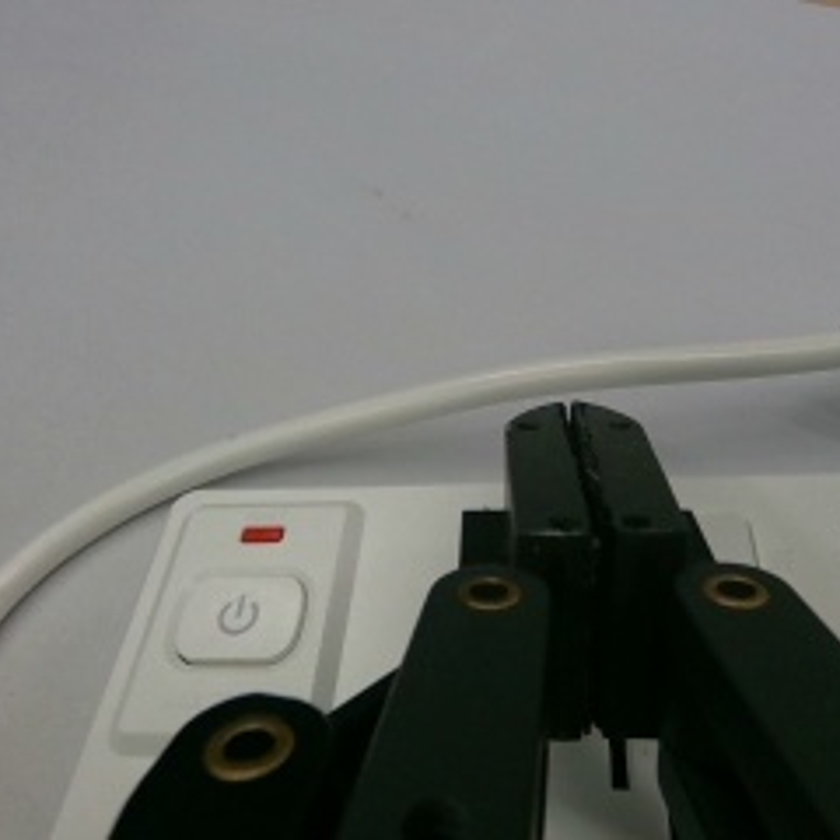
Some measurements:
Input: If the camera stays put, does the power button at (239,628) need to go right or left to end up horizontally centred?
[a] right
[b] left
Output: a
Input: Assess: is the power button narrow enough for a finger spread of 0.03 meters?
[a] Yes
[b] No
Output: a
